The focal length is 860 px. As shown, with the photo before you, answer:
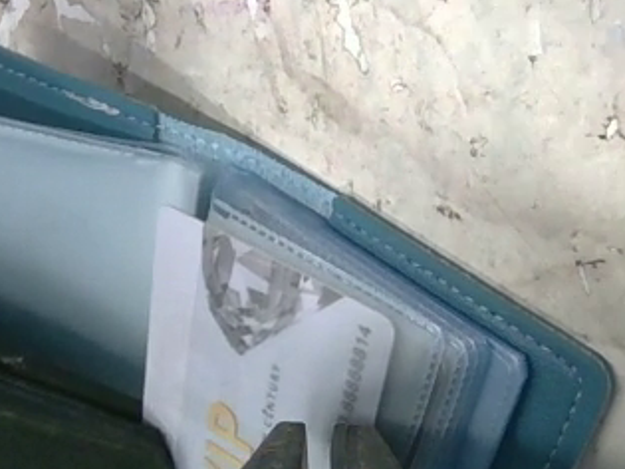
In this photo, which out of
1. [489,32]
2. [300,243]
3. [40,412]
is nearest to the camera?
[489,32]

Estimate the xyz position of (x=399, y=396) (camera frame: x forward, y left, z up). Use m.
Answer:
(0.142, -0.015, -0.027)

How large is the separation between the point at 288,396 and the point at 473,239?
4.8cm

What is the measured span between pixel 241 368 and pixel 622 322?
0.074 m

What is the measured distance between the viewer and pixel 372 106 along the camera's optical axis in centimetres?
14.5

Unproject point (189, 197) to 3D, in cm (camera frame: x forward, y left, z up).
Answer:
(16.4, 2.3, 0.6)

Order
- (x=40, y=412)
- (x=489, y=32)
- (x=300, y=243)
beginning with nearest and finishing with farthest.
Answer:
(x=489, y=32)
(x=300, y=243)
(x=40, y=412)

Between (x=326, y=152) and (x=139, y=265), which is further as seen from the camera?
(x=139, y=265)

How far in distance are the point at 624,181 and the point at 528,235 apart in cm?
1.8

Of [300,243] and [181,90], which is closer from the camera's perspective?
[300,243]

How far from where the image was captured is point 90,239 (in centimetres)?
18.3

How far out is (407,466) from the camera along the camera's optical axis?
0.476ft

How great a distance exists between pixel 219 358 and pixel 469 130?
6.8 cm

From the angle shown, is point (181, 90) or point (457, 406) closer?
point (457, 406)

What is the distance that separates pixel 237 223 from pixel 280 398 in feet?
0.110

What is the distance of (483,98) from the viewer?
0.421 feet

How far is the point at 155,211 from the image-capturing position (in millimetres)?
170

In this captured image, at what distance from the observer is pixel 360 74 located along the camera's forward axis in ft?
0.476

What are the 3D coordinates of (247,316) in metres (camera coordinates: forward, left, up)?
(0.160, 0.012, -0.015)

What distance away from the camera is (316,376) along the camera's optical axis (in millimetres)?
153

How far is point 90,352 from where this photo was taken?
19.4cm

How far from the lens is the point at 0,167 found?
0.186 m

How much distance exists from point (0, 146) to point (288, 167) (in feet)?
0.207
